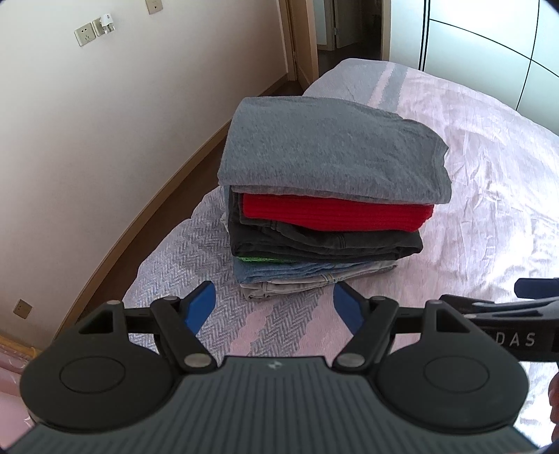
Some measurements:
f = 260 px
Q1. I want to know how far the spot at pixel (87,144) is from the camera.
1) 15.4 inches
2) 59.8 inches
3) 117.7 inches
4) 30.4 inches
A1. 4)

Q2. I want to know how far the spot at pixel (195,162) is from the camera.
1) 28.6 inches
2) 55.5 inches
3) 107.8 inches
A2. 2)

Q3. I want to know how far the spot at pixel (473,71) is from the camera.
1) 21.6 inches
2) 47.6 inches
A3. 2)

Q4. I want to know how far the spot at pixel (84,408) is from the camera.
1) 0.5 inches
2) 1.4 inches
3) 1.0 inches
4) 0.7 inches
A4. 2)

